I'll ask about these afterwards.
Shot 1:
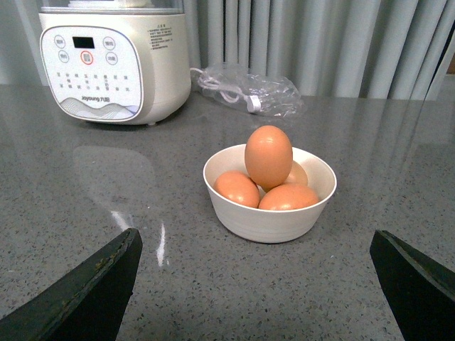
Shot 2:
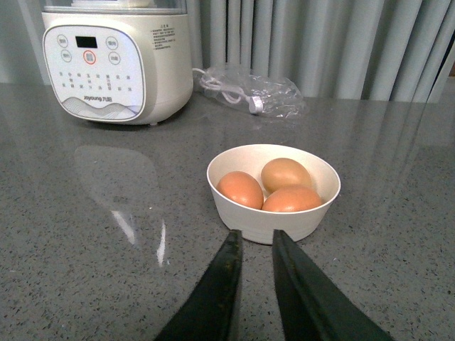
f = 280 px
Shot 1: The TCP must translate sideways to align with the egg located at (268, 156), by 2.5 centimetres right.
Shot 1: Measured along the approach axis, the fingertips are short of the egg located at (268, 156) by 13.3 centimetres.
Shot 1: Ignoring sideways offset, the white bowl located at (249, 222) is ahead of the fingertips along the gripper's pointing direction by 9.9 centimetres.
